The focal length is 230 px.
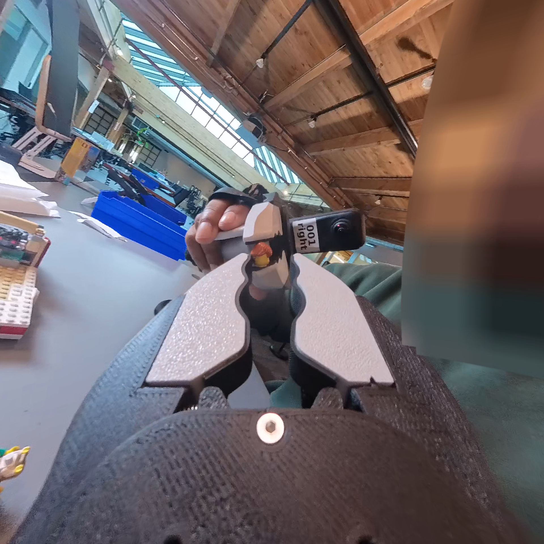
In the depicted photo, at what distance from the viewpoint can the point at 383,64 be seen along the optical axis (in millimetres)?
2585

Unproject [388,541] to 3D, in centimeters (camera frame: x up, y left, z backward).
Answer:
(-4.3, -1.9, -3.6)

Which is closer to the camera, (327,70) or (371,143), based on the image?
(327,70)

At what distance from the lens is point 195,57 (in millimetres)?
3984

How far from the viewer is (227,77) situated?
4.178 meters

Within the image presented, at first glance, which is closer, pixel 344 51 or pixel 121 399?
pixel 121 399

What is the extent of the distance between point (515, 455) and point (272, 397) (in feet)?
0.836

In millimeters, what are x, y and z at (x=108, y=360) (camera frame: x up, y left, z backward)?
(-94, 174, -242)

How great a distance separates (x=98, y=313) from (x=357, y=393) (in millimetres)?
346

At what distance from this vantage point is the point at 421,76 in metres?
2.473

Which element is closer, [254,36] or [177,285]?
[177,285]

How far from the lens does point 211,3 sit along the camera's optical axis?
3.192m

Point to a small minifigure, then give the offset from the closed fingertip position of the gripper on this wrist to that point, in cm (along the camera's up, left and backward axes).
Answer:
(12, 468), offset (-10.9, 13.2, 2.8)

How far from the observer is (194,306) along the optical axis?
0.088 m

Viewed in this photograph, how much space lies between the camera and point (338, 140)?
4303mm

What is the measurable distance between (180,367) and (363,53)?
3.205m

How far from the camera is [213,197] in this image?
192mm

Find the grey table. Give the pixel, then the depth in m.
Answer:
(88, 279), 0.351 m

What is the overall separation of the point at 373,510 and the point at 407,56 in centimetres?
357.2
